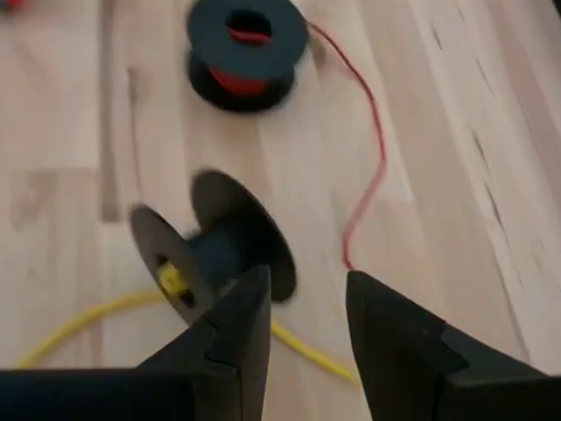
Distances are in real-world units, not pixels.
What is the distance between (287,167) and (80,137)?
112 millimetres

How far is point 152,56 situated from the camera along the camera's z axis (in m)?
0.236

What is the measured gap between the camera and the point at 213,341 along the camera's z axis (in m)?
0.065

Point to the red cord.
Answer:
[381,152]

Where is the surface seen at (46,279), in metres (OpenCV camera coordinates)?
(-0.106, 0.031, 0.179)

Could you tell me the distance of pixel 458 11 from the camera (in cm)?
31.1

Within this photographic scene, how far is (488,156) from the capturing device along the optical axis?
0.265 metres

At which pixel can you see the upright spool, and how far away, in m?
(244, 46), 0.211 m

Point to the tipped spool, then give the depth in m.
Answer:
(209,250), 0.146 m

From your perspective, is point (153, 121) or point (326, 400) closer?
point (326, 400)

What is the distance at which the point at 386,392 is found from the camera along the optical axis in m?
0.078

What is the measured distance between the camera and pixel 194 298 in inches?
6.36

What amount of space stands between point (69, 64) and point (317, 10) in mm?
164

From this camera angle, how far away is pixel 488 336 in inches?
8.55

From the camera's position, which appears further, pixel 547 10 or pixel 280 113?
pixel 547 10

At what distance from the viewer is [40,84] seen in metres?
0.214

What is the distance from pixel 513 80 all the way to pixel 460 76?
0.044 meters

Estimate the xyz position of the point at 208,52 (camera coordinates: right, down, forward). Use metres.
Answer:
(-0.037, -0.081, 0.206)

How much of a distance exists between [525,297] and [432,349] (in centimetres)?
20.5

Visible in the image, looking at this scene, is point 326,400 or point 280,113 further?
point 280,113
